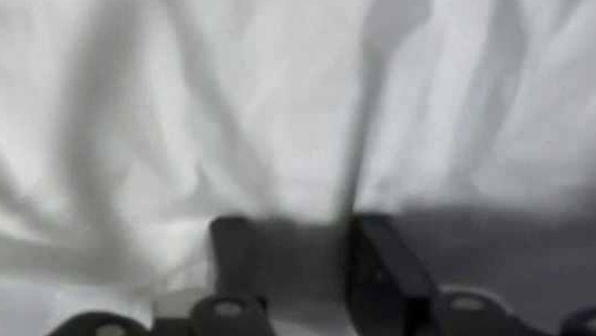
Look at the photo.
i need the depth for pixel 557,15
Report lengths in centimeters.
15.5 cm.
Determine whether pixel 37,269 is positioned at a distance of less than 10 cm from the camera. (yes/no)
no
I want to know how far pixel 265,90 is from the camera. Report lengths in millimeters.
156 mm or so.
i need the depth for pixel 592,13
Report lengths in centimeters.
About 15.5 cm.
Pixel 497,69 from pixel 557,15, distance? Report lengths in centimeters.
Roughly 1.3 cm in a straight line.
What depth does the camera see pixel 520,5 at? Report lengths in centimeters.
Roughly 15.4 cm.
